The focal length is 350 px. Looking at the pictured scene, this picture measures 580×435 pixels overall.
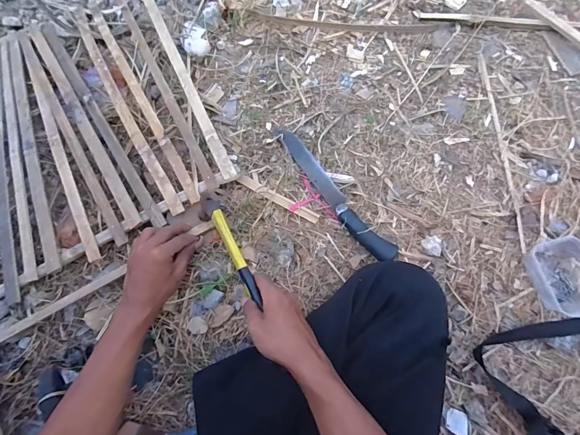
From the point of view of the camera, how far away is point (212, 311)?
0.550m

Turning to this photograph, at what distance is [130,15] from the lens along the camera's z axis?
2.208 ft

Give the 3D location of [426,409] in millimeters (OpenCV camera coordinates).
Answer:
(151, 211, 400)

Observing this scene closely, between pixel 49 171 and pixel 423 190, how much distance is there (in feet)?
2.123

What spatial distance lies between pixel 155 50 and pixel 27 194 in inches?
13.47

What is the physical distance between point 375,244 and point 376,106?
270 millimetres

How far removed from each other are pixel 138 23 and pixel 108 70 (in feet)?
0.422

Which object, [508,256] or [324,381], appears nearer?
[324,381]

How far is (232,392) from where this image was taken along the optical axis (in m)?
0.488

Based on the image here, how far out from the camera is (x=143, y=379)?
1.764ft

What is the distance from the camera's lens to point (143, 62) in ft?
2.173

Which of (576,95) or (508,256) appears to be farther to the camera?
(576,95)

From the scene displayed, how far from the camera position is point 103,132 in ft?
2.040

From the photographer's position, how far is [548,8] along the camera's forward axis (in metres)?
0.686

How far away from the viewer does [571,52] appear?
65.9cm

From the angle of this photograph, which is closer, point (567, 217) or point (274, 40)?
point (567, 217)

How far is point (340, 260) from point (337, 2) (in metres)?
0.542

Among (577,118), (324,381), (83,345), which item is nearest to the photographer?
(324,381)

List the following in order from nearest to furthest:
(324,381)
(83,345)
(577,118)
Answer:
(324,381), (83,345), (577,118)

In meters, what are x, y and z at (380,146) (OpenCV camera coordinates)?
(0.161, -0.126, 0.616)

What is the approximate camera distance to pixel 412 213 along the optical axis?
1.909 feet

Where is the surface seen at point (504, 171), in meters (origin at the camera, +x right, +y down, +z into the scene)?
(0.371, -0.081, 0.599)

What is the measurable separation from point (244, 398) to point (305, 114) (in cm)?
46.7
